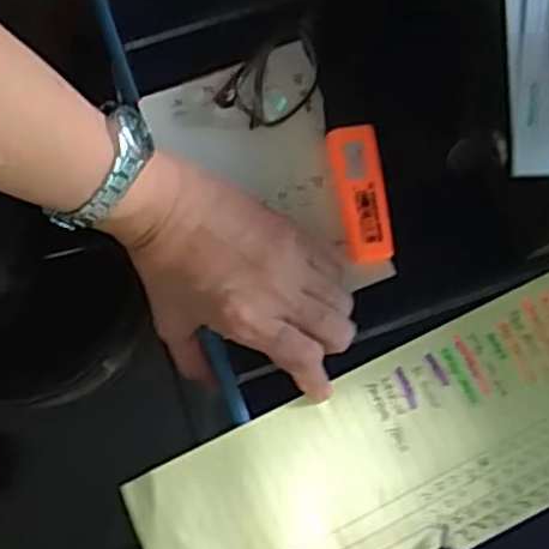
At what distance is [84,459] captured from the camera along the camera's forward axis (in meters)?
1.146

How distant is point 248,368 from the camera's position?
41.5cm

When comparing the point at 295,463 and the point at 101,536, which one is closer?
the point at 295,463

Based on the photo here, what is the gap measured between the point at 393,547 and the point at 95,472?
83.0cm

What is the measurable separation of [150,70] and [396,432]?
0.248 m

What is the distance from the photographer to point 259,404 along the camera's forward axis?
41.1cm

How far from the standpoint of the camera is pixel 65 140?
11.98 inches

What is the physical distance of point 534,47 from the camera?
347 mm

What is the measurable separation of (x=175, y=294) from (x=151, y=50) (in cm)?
15.0

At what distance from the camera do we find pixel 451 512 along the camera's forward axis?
40.4 centimetres

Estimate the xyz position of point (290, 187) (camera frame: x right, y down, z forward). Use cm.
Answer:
(0.9, -4.9, 43.0)

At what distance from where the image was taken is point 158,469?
0.411 meters

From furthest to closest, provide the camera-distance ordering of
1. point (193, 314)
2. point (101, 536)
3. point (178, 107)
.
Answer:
1. point (101, 536)
2. point (178, 107)
3. point (193, 314)

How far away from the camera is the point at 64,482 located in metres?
1.136

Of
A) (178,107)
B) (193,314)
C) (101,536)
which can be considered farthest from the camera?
(101,536)

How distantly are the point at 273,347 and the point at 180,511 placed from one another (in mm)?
110

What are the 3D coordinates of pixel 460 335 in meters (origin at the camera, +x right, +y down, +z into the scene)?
(0.101, 0.033, 0.418)

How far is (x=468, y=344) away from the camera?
418 millimetres

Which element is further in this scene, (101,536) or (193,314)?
(101,536)

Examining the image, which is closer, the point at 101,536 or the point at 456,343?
the point at 456,343

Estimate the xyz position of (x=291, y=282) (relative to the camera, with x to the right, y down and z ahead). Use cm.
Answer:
(0.9, 0.4, 38.4)

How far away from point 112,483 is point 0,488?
162 mm

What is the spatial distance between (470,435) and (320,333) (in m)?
0.104
